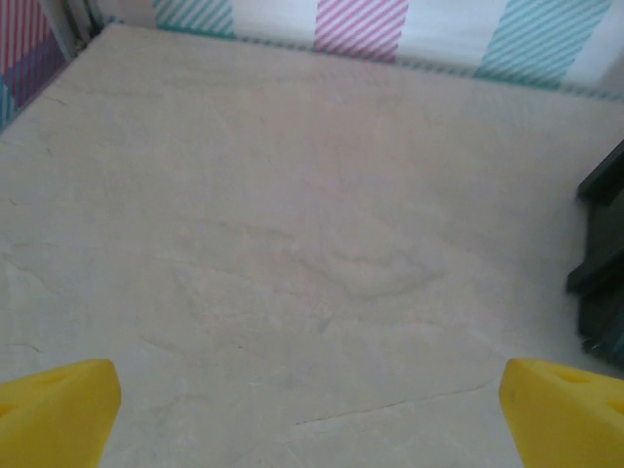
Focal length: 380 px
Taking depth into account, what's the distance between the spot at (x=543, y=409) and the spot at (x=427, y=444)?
Roughly 4.8 in.

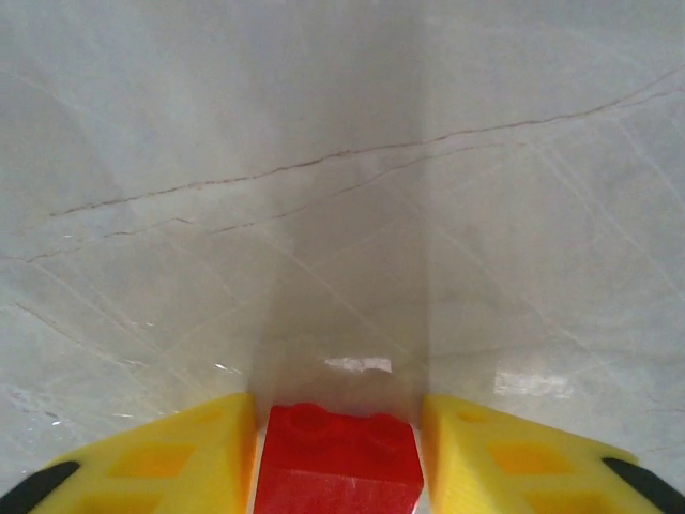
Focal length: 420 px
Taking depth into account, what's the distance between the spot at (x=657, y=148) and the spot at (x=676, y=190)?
Roughly 0.4 in.

